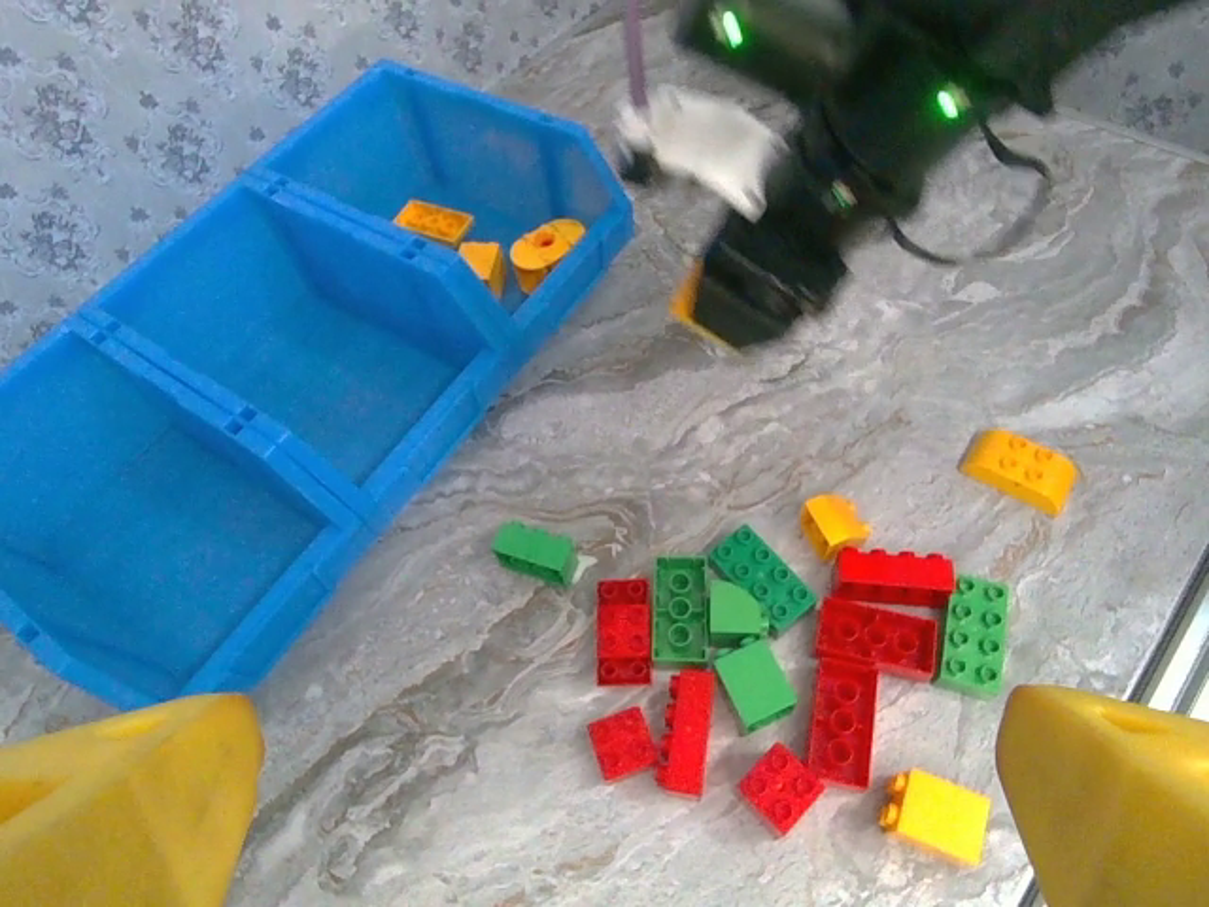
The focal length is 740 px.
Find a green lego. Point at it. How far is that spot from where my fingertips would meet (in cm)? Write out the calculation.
Where the fingertips would meet: pixel (624, 733), depth ≈ 9.3 cm
Green lego: pixel (758, 688), depth ≈ 39.9 cm
Ahead = object depth − fingertip depth = 39.9 − 9.3 = 30.6 cm
Right of the fingertips ≈ 7.7 cm
Down from the fingertips ≈ 9.1 cm
Straight-line distance = √(ahead² + right² + down²) = √(30.6² + 7.7² + 9.1²) = 32.8 cm
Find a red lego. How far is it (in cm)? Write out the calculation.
Position in the image: (783, 788)
Opposite edges: (758, 810), (804, 764)
Size in the image = √((804 − 758)² + (810 − 764)²) = 65 px
Physical size ≈ 3.2 cm
Depth = focal length × physical size ÷ size in the image = 740 × 3.2 ÷ 65 = 36.4 cm
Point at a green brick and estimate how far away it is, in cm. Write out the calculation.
Position in the image: (741, 558)
Opposite edges: (725, 539), (798, 618)
Size in the image = √((798 − 725)² + (618 − 539)²) = 108 px
Physical size ≈ 6.3 cm
Depth = focal length × physical size ÷ size in the image = 740 × 6.3 ÷ 108 = 43.2 cm
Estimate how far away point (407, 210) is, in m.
0.631
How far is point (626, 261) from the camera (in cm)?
61.0
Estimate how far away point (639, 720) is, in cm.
40.7
